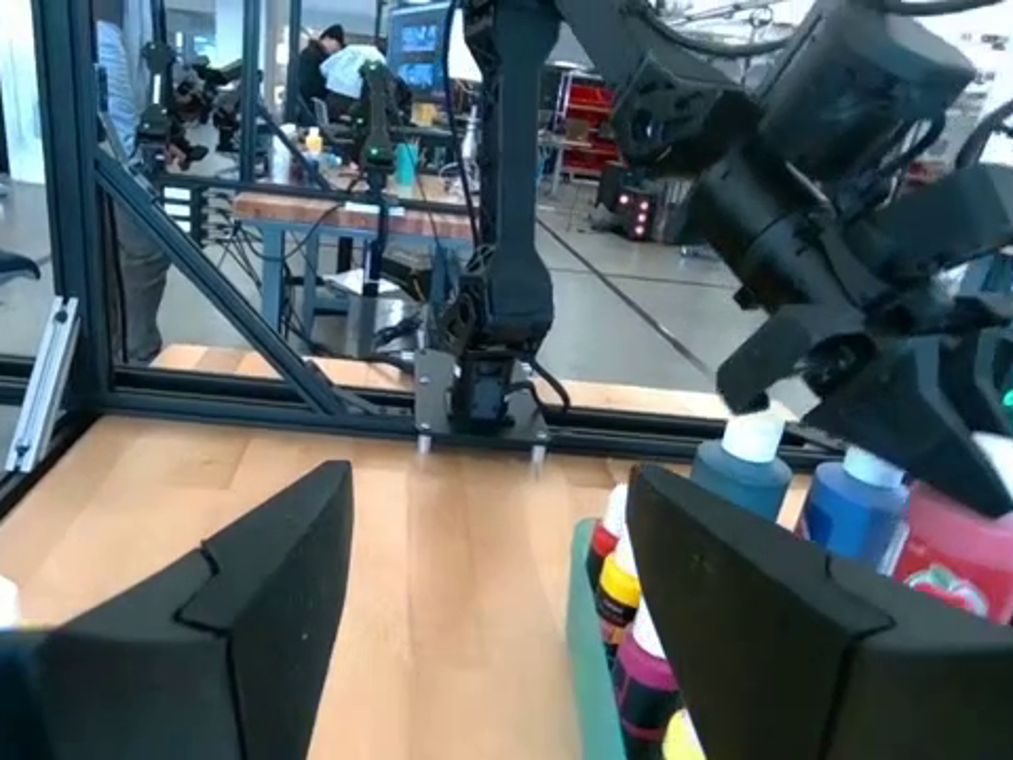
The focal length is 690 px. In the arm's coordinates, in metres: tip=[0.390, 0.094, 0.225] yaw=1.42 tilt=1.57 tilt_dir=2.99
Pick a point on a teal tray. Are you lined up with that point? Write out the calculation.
Teal tray: pixel (594, 693)
Where the gripper would land if lowered straight down: below the image
Offset right in the image ≈ 0.088 m
Offset up in the image ≈ 0.166 m
Image right, in the arm's axes = (cos(yaw), sin(yaw)) = (cos(1.42), sin(1.42)) = (0.150, 0.989)
Image up, in the arm's axes = (-sin(yaw), cos(yaw)) = (-0.989, 0.150)
Move = offset right × image right + offset up × image up = 0.088 × (0.150, 0.989) + 0.166 × (-0.989, 0.150) = (-0.151, 0.112) m
New position = tip + move = (0.390, 0.094) + (-0.151, 0.112) = (0.239, 0.206) m
Distance to move = √((-0.151)² + 0.112²) = 0.188 m
Lined up (within 0.02 m)? 0.188 ≥ 0.02, so no
